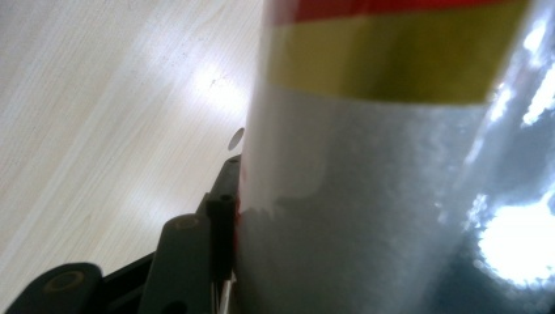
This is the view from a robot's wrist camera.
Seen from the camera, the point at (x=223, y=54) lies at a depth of 263 mm.
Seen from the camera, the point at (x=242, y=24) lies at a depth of 263 mm.
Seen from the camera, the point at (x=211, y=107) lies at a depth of 293 mm.
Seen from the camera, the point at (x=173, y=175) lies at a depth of 303 mm.
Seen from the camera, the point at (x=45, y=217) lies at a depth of 208 mm.
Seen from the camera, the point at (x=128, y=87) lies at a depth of 206 mm.
